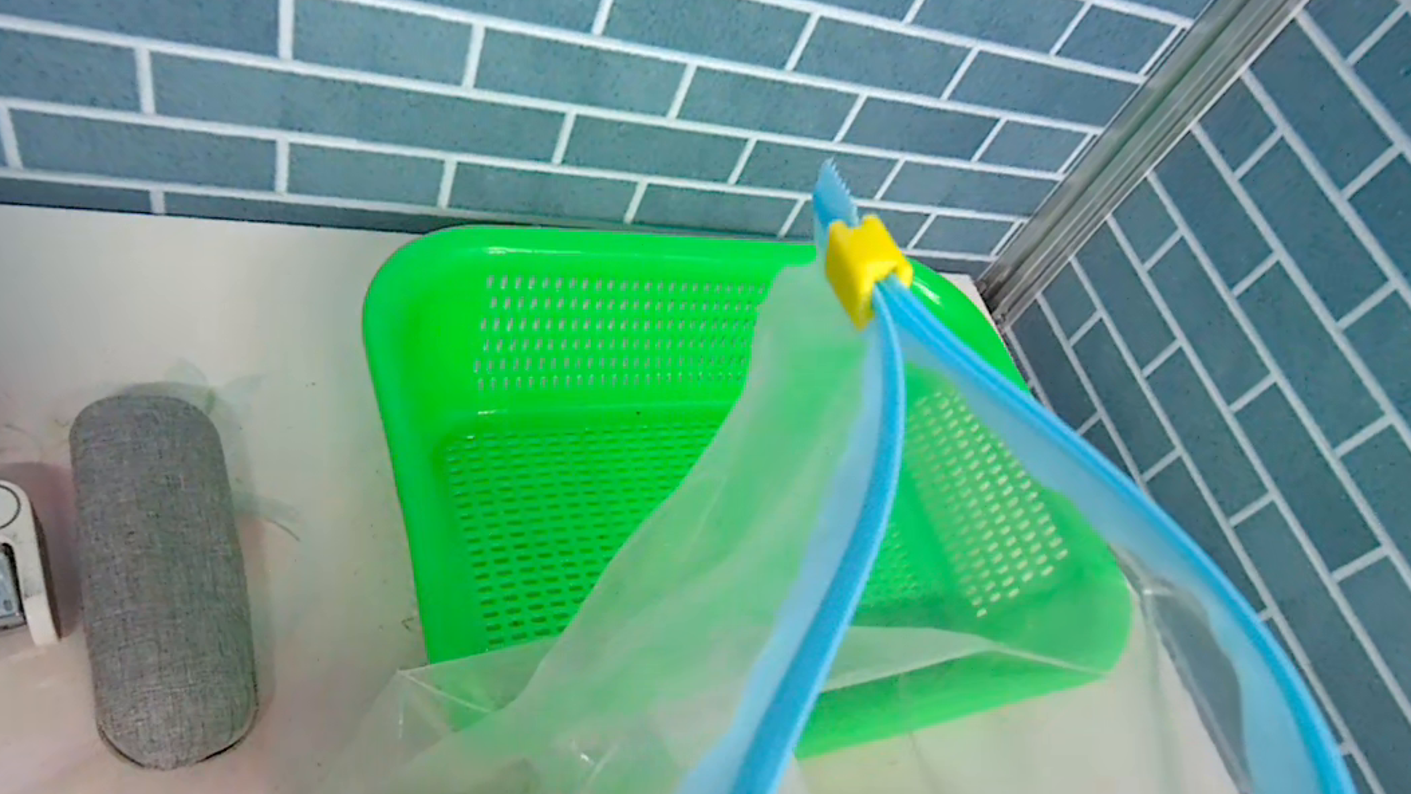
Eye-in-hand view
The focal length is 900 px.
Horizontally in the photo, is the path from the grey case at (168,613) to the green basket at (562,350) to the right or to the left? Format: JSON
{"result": "right"}
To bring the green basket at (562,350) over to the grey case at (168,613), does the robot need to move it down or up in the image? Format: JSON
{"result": "down"}
